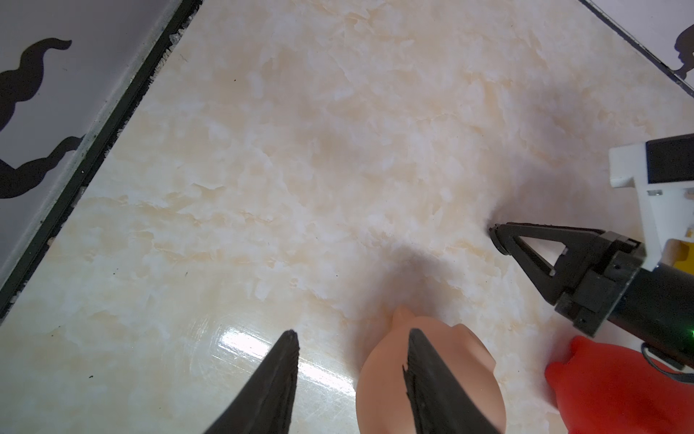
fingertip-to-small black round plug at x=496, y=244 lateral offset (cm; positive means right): +16.7
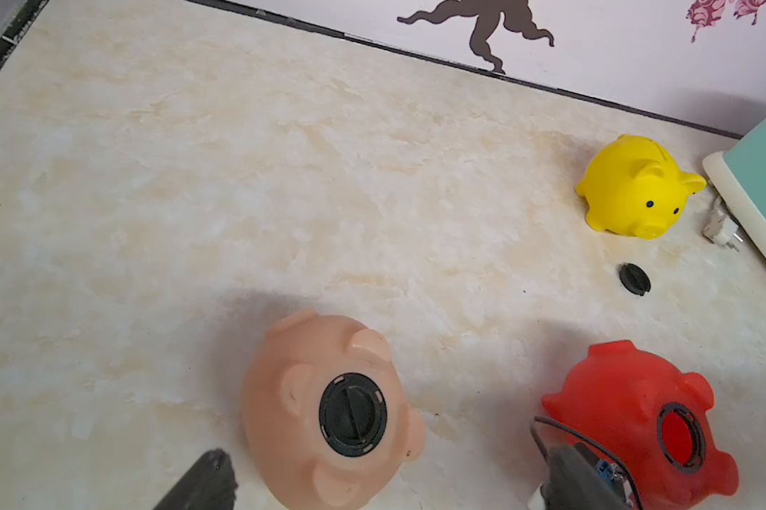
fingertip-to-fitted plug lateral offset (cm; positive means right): -1.8
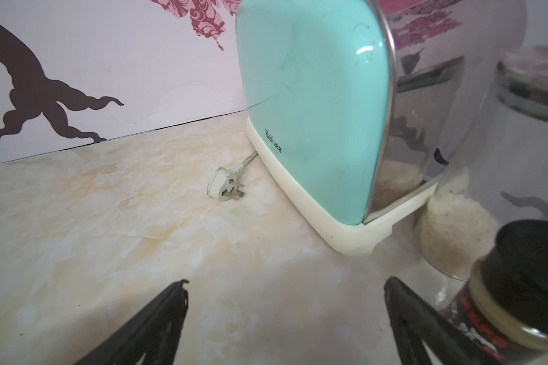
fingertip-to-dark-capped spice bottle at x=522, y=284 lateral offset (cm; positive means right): +9.8
